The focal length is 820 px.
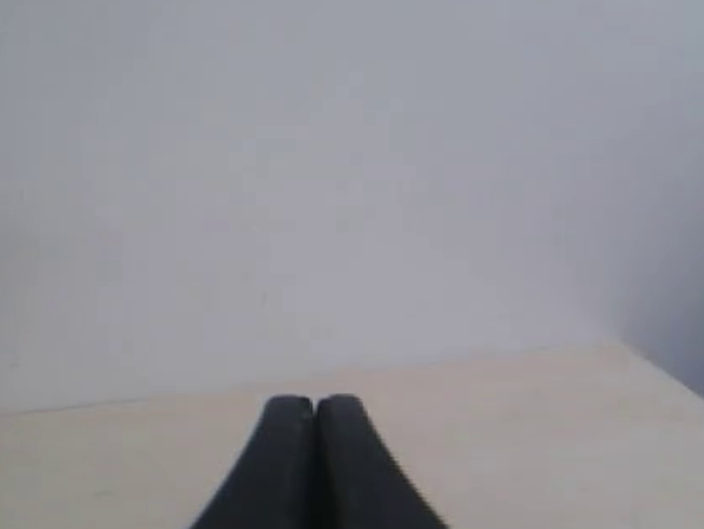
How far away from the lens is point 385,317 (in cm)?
73.0

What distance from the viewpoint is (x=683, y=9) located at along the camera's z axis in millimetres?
698

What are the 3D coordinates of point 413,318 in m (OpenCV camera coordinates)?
(0.054, 0.048, 0.737)

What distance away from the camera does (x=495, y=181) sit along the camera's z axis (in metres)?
0.71

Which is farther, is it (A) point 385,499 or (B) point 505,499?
(B) point 505,499

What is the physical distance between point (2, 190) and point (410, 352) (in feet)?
1.22

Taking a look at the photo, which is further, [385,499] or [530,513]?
[530,513]

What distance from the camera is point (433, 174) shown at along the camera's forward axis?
2.289ft

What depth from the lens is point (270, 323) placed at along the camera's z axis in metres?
0.71

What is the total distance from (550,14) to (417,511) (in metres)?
0.65

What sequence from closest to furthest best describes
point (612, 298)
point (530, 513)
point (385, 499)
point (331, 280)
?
point (385, 499) < point (530, 513) < point (331, 280) < point (612, 298)

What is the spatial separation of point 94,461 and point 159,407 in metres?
0.09

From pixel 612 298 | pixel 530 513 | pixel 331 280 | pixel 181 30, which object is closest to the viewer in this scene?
pixel 530 513

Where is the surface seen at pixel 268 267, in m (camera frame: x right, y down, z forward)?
(-0.071, 0.002, 0.692)

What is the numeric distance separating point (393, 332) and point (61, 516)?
31.7 cm

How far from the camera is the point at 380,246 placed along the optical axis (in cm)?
70.8

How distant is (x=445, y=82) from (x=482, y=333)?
230 mm

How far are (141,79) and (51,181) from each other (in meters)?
0.11

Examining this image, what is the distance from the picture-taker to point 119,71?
61.5 cm

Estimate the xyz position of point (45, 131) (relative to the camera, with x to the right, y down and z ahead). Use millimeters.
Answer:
(-234, -102, 618)

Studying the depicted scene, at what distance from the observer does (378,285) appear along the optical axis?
0.72 meters

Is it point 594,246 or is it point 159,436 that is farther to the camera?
point 594,246

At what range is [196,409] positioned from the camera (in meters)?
0.68
